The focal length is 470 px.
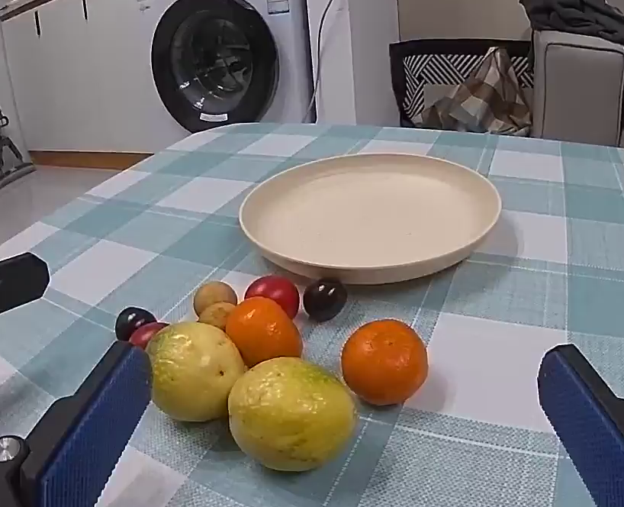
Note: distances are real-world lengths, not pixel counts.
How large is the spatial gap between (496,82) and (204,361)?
173.0 centimetres

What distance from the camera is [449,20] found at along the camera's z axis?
68.65 inches

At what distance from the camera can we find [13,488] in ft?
0.188

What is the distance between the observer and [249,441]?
0.179 metres

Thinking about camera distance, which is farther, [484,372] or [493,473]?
[484,372]

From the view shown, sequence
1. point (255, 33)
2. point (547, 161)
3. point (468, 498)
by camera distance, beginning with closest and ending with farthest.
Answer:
point (468, 498) < point (547, 161) < point (255, 33)

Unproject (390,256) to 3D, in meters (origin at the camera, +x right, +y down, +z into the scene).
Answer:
(0.057, 0.002, 0.338)

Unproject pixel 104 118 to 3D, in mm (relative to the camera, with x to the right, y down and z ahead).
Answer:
(-971, -605, 1960)

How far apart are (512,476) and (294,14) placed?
1.319 m

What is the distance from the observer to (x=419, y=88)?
1782 millimetres

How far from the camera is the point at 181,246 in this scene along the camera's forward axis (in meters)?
0.382

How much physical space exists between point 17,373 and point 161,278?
13.3 cm

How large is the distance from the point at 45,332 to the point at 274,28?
3.978ft

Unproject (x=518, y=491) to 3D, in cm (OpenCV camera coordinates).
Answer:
(8.7, 10.5, 17.1)

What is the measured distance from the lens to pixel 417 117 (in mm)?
1848

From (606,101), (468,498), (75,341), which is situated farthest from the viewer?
(606,101)

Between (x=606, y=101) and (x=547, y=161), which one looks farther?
(x=606, y=101)

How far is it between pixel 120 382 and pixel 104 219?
0.395 metres

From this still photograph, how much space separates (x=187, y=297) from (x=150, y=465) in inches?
5.44

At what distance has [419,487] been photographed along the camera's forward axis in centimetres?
18.3

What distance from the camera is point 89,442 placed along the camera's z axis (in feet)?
0.250

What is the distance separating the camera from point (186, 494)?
19.0 centimetres

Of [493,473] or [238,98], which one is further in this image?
[238,98]
